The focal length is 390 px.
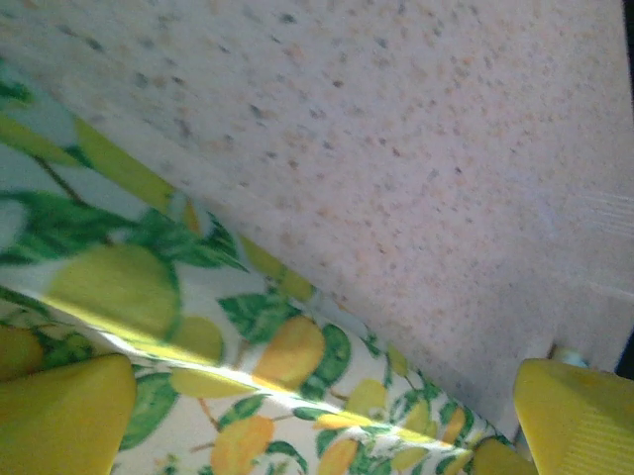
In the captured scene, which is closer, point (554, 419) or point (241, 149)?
point (554, 419)

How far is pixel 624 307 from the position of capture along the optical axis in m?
0.494

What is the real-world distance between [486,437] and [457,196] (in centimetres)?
15.6

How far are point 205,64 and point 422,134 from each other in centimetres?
8.8

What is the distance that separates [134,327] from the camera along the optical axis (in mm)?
69

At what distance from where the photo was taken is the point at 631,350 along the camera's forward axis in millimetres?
628

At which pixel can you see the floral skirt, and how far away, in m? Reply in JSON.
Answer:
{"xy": [229, 376], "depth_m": 0.089}

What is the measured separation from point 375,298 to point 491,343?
0.436 feet

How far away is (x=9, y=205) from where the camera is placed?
2.20 inches

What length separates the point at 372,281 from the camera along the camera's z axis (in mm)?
151

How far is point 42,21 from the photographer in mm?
70

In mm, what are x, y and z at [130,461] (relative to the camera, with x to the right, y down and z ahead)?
(-49, 59, 101)

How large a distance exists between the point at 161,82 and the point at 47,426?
71 millimetres

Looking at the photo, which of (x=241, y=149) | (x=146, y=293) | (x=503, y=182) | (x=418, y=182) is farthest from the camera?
(x=503, y=182)

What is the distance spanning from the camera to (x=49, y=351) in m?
0.080

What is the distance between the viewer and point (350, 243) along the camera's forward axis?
138 mm

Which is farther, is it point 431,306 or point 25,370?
point 431,306

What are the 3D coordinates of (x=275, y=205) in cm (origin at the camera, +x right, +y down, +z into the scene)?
(-1.2, -0.9, 11.4)
